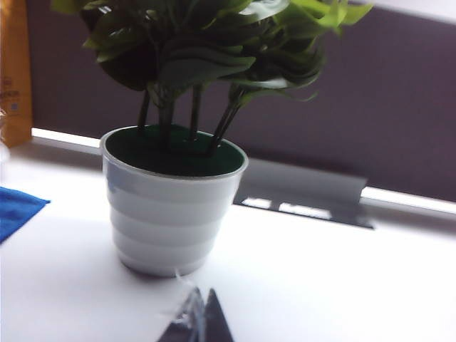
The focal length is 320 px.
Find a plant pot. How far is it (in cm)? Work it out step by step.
Position in the image: (167, 216)
Opposite edges: (107, 197), (225, 212)
Apparent size = sqrt((225 - 107)**2 + (212 - 197)**2) = 119 px
Physical size ~ 12.4 cm
Distance from the camera = focal length * physical size / apparent size = 320 * 12.4 / 119 = 33.3 cm
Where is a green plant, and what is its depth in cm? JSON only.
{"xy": [164, 48], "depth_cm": 26.0}
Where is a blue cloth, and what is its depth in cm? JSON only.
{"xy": [19, 206], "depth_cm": 42.4}
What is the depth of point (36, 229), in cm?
39.9
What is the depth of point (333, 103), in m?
0.606
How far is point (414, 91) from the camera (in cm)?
59.0
